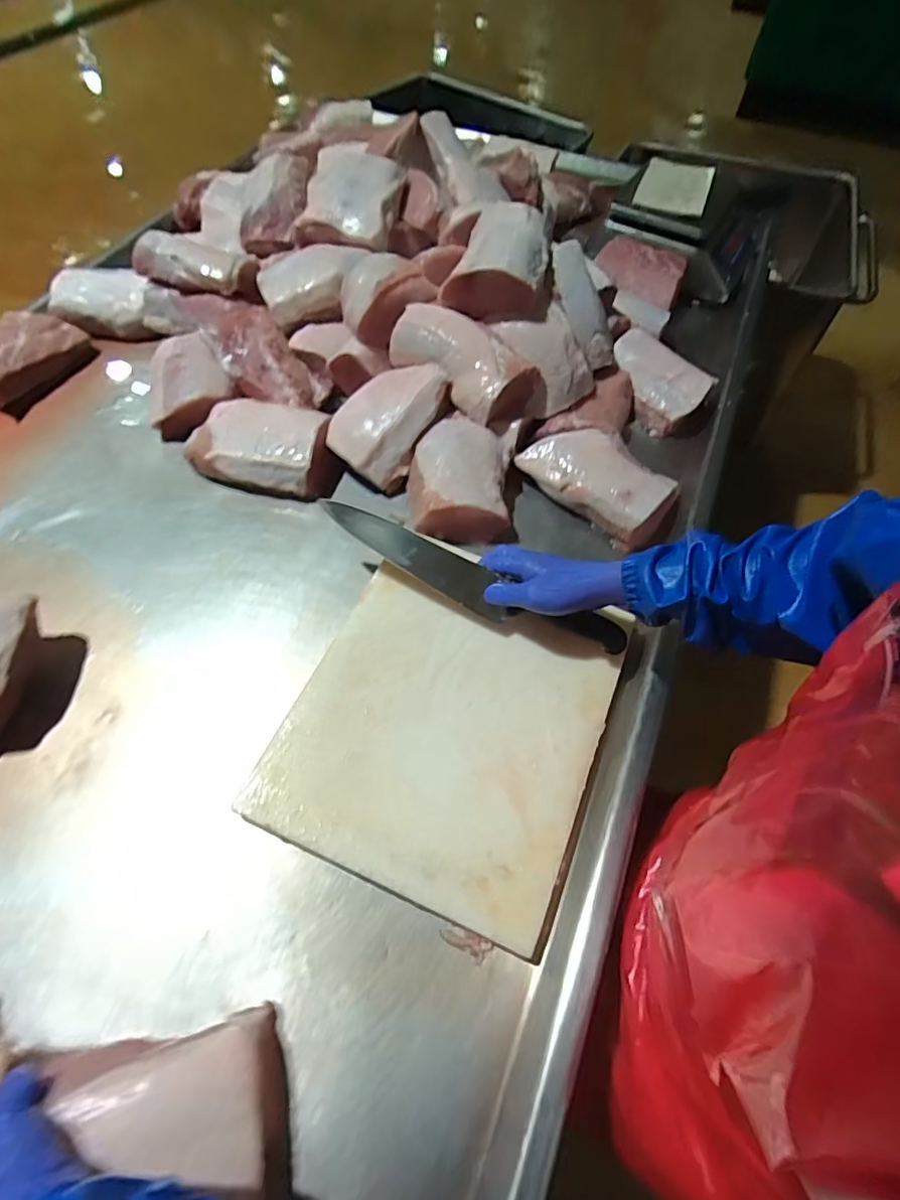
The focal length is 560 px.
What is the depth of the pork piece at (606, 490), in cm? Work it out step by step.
Opposite edges: (524, 449), (653, 540)
Actual span ≈ 21.0 cm
Span in pixels = √((653 - 524)² + (540 - 449)²) = 158 px
Distance from the camera = focal length · actual span / span in pixels = 560 · 21.0 / 158 = 74.4 cm
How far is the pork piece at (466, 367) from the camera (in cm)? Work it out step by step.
Opposite edges: (397, 319), (526, 408)
Actual span ≈ 20.9 cm
Span in pixels = √((526 - 397)² + (408 - 319)²) = 157 px
Distance from the camera = focal length · actual span / span in pixels = 560 · 20.9 / 157 = 74.5 cm
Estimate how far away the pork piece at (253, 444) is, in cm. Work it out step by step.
Opposite edges: (185, 442), (342, 470)
Actual span ≈ 21.8 cm
Span in pixels = √((342 - 185)² + (470 - 442)²) = 159 px
Distance from the camera = focal length · actual span / span in pixels = 560 · 21.8 / 159 = 76.8 cm
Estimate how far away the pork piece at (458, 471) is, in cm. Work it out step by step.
Opposite edges: (458, 413), (458, 545)
Actual span ≈ 17.4 cm
Span in pixels = 545 - 413 = 132 px
Distance from the camera = focal length · actual span / span in pixels = 560 · 17.4 / 132 = 73.8 cm
